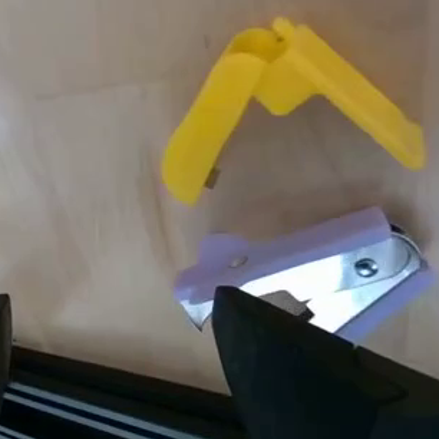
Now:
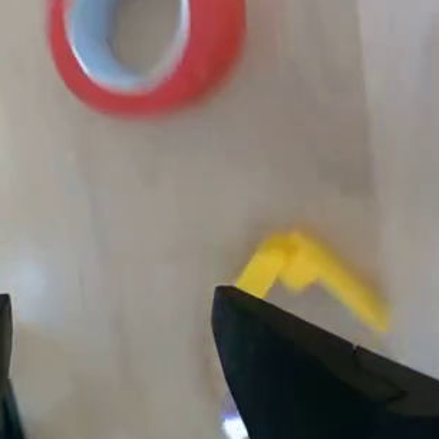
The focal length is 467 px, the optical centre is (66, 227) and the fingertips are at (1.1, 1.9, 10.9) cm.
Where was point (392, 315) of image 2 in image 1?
[428, 144]
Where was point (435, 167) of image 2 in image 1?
out of view
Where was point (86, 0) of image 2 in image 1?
out of view
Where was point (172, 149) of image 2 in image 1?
out of view
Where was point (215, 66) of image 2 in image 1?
out of view
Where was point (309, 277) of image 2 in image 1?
[302, 94]
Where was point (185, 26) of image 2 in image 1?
out of view
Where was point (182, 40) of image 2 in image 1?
out of view
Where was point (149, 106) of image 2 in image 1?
out of view
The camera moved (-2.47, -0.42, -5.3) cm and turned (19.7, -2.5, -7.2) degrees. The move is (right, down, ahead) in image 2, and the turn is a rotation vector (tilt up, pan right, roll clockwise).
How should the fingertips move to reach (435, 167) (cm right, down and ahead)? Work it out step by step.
In image 1: out of view, so can't triangulate
Depth by eye ≈ 12.7 cm
Right of the camera ≈ 10.2 cm
Down from the camera ≈ -1.7 cm
Offset = (right, down, depth) - fingertips = (10.2, -1.7, 12.7) - (1.1, 1.9, 10.9) = (9.1, -3.6, 1.8) cm
Would closing now pinch that exact spot? no
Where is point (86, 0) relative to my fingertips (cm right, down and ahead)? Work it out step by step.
In image 1: out of view, so can't triangulate
Depth by eye ≈ 14.9 cm
Right of the camera = (x - centre x) * depth / focal length = (86 - 66) * 14.9 / 467 = 0.6 cm
Down from the camera = (y - centre y) * depth / focal length = (0 - 227) * 14.9 / 467 = -7.2 cm
Offset = (right, down, depth) - fingertips = (0.6, -7.2, 14.9) - (1.1, 1.9, 10.9) = (-0.5, -9.1, 4.0) cm
Would closing now pinch that exact spot? no
